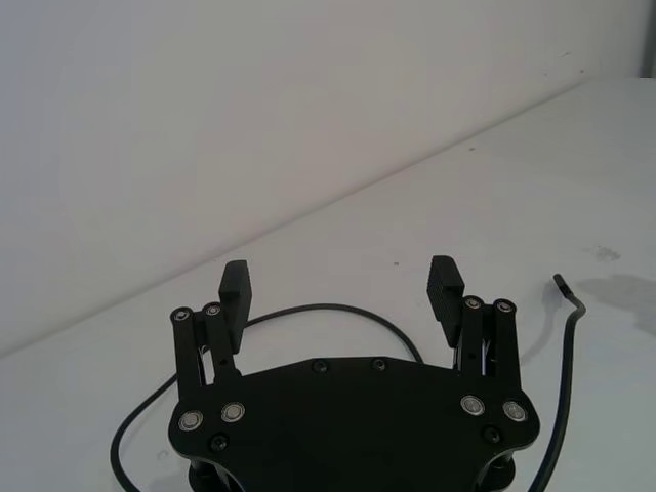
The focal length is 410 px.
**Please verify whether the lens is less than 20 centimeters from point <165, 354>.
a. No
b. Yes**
a. No

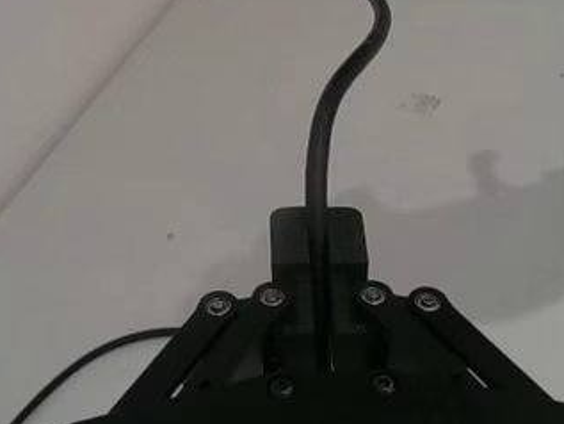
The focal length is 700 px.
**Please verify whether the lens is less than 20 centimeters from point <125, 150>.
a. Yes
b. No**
b. No

